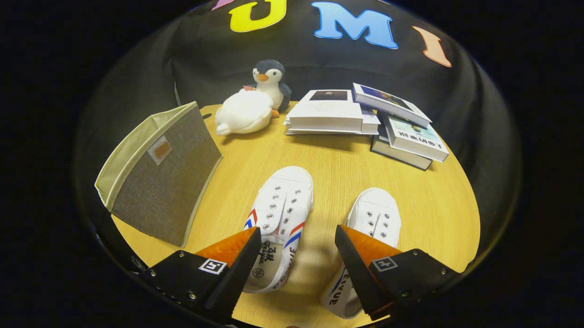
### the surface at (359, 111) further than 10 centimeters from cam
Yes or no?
yes

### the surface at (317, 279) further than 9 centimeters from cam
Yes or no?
yes

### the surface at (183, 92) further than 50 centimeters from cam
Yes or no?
yes

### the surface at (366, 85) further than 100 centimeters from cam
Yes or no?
no

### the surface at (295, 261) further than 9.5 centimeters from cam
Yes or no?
yes

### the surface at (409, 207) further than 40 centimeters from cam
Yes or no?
no

